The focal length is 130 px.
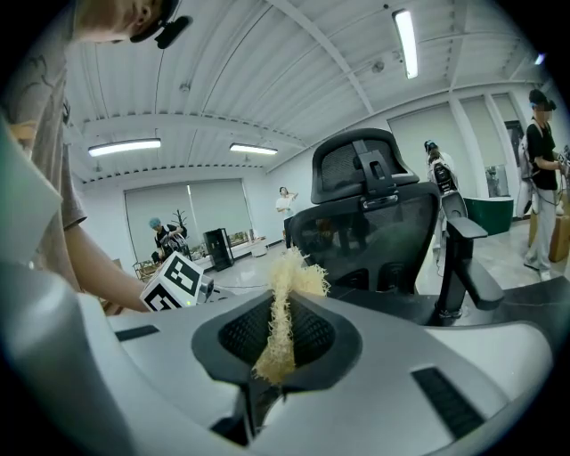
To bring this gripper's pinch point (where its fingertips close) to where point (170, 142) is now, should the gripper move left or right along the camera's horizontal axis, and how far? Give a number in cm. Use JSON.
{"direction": "left", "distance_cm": 219.7}

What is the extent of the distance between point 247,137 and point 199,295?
10.776ft

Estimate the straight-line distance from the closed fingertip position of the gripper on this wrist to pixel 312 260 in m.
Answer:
0.36

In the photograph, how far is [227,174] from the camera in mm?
3841

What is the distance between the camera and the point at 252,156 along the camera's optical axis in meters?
3.59

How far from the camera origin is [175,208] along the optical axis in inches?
115.31

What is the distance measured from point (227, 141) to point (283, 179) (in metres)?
2.19

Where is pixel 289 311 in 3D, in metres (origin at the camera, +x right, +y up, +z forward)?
(0.003, -0.063, 0.087)

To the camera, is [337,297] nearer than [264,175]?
Yes

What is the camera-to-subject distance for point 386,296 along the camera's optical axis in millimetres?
263

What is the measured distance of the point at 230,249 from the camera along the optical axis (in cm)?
349.5

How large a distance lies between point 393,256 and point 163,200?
426.9 cm

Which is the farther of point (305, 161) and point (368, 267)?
point (305, 161)

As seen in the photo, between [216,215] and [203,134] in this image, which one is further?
[216,215]

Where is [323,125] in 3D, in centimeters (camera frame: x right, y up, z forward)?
(93.6, 239.1, 273.0)

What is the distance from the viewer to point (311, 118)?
242.6 centimetres

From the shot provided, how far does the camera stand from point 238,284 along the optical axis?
87.59 inches

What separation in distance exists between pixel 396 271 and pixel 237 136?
10.794 feet

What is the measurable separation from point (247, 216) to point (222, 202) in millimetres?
933

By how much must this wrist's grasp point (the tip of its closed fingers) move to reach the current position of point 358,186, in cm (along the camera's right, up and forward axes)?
(19.8, 15.1, 20.9)

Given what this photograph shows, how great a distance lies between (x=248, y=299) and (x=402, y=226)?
489 millimetres

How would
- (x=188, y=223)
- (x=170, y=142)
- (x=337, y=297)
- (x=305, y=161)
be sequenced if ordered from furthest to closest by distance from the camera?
(x=305, y=161)
(x=188, y=223)
(x=170, y=142)
(x=337, y=297)

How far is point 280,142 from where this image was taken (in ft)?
9.82

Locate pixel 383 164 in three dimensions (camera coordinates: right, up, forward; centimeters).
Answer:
(23.7, 14.5, 26.4)

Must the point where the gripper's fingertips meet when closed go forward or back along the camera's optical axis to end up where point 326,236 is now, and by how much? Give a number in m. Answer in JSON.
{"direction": "forward", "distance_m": 0.300}

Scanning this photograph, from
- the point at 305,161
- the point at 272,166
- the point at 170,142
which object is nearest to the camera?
the point at 170,142

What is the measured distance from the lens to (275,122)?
2.35 meters
